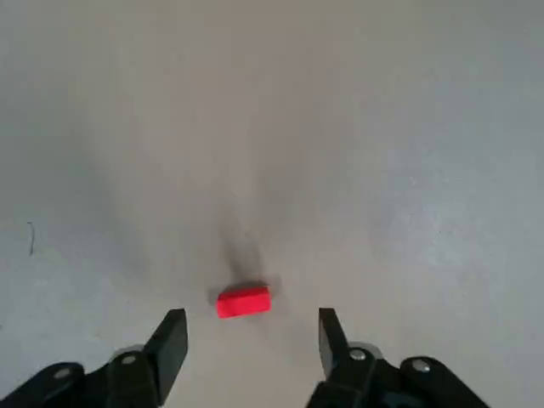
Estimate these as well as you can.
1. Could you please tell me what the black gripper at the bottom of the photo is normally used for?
It is normally used for grasping and holding objects.
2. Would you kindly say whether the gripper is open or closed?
The gripper is open, with a wide gap between its two fingers.
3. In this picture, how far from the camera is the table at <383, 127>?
I'd estimate 19.3 cm.
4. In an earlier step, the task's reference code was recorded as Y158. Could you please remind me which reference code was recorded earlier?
The reference code recorded earlier was Y158.
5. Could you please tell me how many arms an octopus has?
An octopus has eight arms.
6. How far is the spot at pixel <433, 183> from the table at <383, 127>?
Straight line: 4.5 cm.
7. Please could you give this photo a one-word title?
Block
